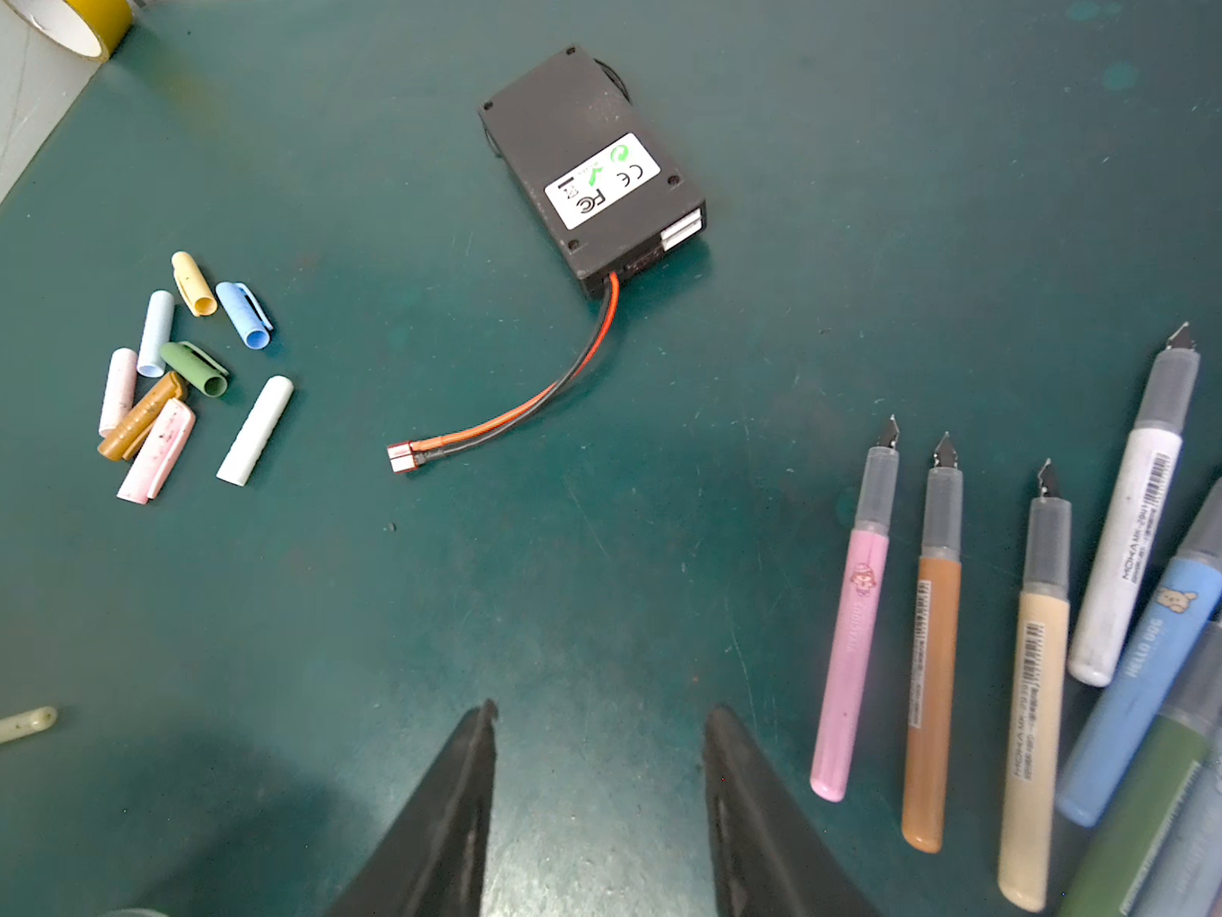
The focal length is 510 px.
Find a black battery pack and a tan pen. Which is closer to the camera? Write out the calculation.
Black battery pack: pixel (604, 183), depth ~ 24.9 cm
Tan pen: pixel (935, 625), depth ~ 16.5 cm
Compare the depths: 16.5 < 24.9
Answer: tan pen
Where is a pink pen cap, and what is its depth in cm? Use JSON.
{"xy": [161, 450], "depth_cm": 29.0}
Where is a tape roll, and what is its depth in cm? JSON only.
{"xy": [85, 27], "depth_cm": 50.6}
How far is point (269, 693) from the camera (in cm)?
23.0
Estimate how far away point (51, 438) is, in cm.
33.4
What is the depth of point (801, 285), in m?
0.231
